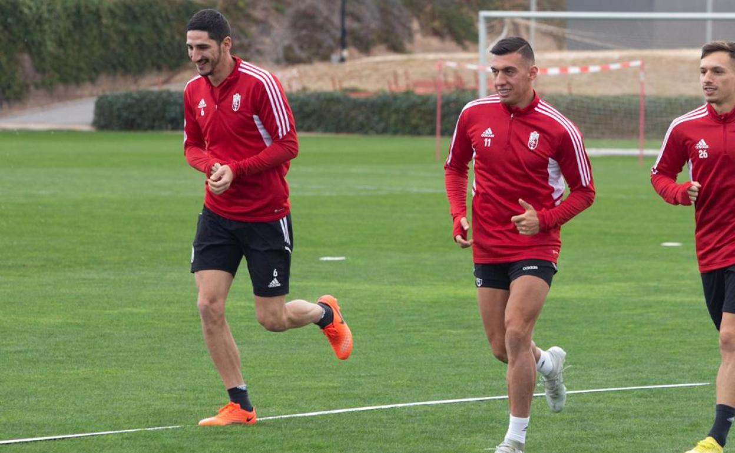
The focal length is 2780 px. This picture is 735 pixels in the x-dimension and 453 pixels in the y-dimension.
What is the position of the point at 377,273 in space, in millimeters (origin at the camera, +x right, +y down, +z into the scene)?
(109, 501, 29401)

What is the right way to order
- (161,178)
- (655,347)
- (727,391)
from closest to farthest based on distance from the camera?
(727,391), (655,347), (161,178)

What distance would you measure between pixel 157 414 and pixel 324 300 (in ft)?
7.79

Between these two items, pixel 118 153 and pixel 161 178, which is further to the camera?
pixel 118 153

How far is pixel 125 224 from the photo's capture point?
39.1m

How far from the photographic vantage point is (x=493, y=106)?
14312mm

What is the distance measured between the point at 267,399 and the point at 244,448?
103 inches

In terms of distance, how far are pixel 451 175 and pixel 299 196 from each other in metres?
34.7

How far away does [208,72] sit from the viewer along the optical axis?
1521cm

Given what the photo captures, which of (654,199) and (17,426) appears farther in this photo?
(654,199)

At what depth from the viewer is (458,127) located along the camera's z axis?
571 inches

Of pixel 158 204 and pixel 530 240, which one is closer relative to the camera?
pixel 530 240

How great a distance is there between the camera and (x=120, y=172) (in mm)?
61039

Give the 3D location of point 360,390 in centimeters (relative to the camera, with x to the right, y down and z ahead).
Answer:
(-4, 101, 1705)

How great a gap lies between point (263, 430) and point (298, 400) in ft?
5.28

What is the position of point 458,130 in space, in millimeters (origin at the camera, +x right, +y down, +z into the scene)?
(475, -502, 14529)

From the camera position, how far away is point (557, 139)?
550 inches

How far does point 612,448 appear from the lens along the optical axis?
14.1 m

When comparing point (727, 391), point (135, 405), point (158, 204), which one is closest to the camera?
point (727, 391)

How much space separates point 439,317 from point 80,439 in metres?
9.44

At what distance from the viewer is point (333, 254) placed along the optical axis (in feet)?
108

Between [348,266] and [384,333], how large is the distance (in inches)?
355

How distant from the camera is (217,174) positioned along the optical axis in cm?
1482
